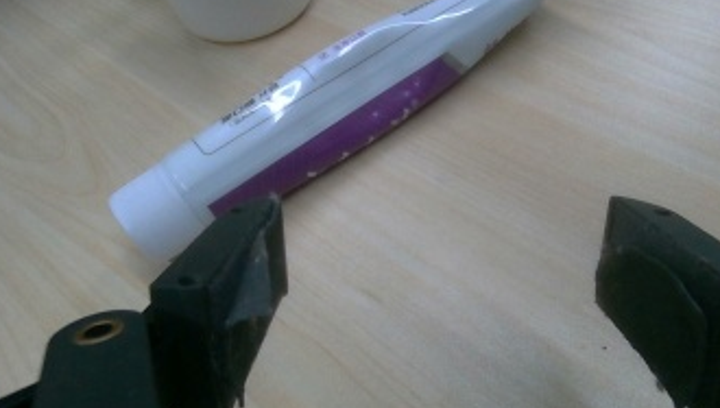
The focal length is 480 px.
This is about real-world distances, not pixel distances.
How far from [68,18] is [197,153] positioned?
0.188 metres

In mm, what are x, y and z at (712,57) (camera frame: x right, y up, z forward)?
(139, 58, 174)

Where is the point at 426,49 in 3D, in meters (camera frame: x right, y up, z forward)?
(0.024, 0.056, 0.169)

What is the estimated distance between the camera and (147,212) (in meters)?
0.144

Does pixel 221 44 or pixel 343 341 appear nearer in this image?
pixel 343 341

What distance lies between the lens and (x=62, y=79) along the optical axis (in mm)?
238

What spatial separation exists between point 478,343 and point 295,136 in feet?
0.282

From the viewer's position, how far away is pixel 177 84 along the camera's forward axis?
220 millimetres

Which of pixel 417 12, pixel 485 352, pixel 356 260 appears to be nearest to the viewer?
pixel 485 352

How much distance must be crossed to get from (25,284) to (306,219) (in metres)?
0.098

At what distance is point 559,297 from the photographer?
13.4 cm

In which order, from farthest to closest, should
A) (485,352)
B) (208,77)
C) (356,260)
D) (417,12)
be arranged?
(208,77) → (417,12) → (356,260) → (485,352)

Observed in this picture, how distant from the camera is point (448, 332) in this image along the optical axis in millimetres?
134

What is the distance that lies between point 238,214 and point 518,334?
85 mm

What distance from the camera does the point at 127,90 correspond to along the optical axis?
224 millimetres

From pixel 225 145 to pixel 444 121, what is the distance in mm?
80

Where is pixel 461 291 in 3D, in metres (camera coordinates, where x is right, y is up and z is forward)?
(0.031, -0.026, 0.141)

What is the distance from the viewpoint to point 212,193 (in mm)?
147

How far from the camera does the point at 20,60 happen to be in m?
0.254

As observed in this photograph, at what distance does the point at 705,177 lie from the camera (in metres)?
0.146

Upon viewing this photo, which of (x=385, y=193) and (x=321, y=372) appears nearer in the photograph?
(x=321, y=372)
